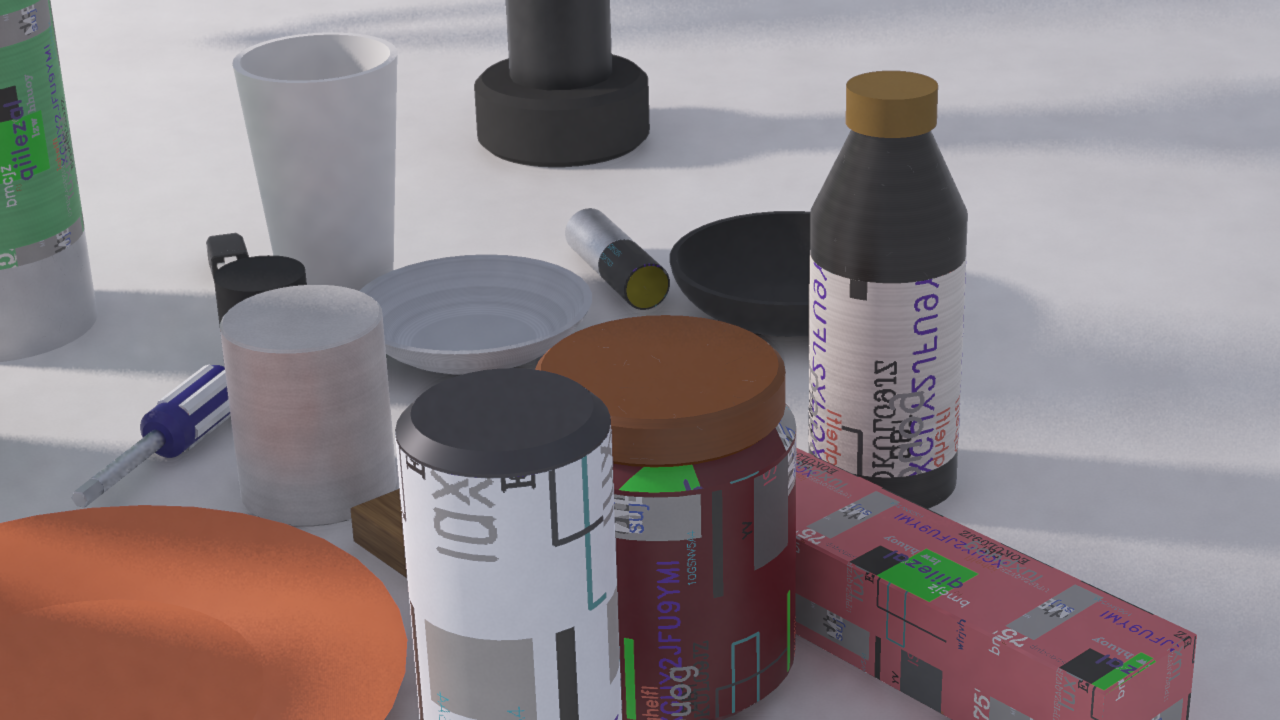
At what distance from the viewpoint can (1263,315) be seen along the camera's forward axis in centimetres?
87.8

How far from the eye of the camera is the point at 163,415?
781mm

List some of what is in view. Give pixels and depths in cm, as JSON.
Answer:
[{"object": "jar", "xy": [695, 509], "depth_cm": 59.2}, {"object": "box", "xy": [972, 614], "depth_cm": 61.5}]

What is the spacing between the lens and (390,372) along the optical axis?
2.796 ft

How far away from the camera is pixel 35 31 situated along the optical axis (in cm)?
83.5

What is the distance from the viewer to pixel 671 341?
2.064 ft

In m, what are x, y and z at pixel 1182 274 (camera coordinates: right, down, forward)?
(0.233, -0.037, 0.918)

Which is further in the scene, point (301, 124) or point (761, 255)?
point (761, 255)

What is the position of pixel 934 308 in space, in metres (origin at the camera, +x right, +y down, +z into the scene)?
(0.098, -0.017, 0.709)

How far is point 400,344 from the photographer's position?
0.825m

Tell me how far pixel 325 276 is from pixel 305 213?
1.17 inches

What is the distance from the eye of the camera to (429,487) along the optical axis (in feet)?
1.677

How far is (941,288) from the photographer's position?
0.708 meters

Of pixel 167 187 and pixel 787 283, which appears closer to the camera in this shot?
pixel 787 283

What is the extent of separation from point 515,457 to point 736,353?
132 millimetres

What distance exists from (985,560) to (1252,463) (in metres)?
0.171

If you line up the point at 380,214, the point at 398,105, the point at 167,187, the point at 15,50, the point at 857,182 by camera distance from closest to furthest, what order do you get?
the point at 857,182 → the point at 15,50 → the point at 380,214 → the point at 167,187 → the point at 398,105

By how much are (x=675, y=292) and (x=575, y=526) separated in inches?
15.97
